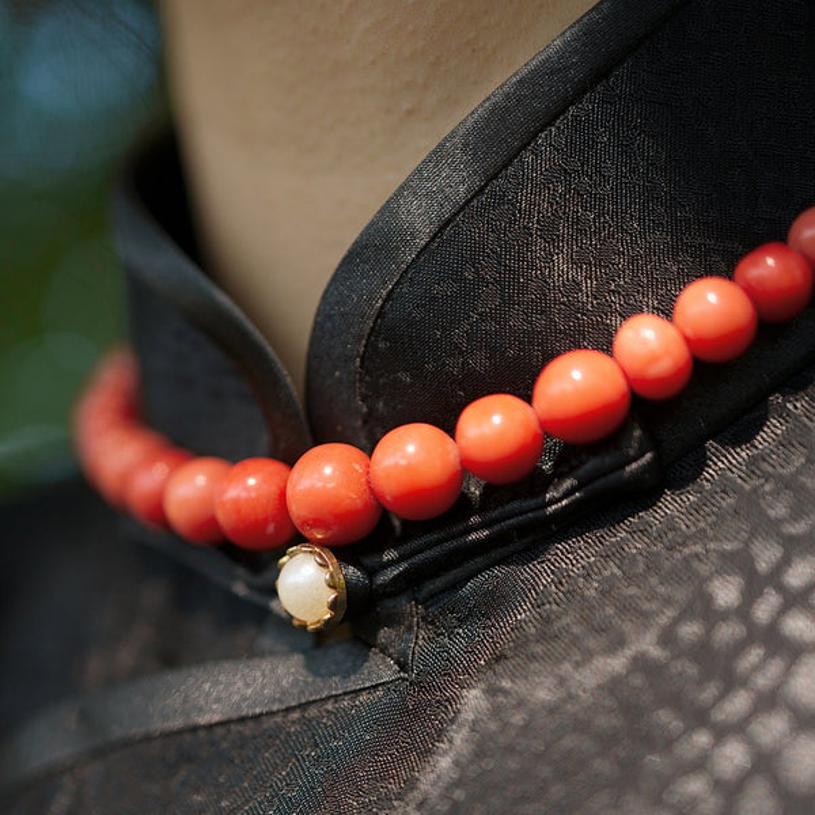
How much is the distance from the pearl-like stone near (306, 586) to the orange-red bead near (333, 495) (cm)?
about 1.1 cm
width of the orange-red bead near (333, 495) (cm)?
about 1.2 cm
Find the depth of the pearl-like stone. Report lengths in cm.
about 16.1 cm
